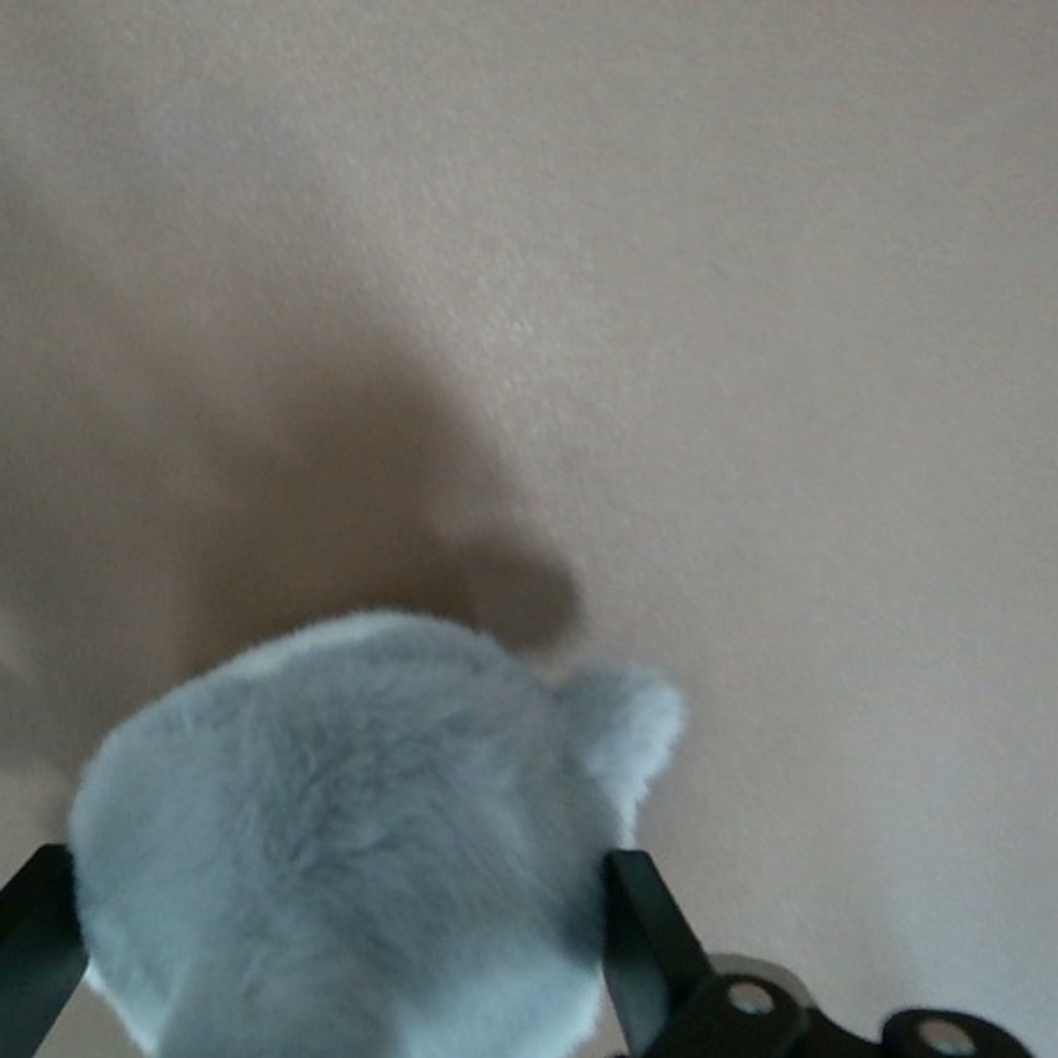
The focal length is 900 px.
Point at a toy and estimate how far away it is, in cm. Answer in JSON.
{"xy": [351, 833], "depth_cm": 12.0}
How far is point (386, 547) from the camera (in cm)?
15.8
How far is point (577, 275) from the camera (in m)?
0.141
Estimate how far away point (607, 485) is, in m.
0.160
